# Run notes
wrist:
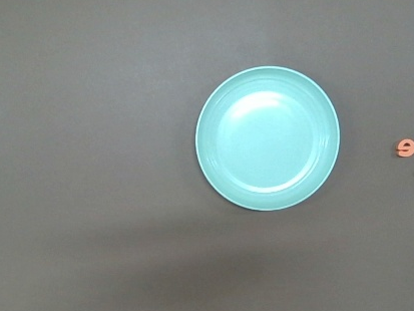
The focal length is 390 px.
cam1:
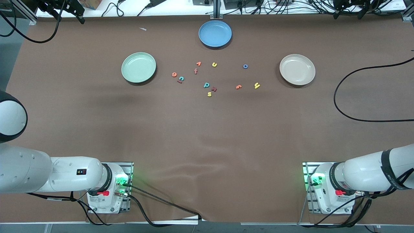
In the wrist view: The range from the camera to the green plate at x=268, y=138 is 560 mm.
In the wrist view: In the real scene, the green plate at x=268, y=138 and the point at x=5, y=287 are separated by 452 mm, point to point.
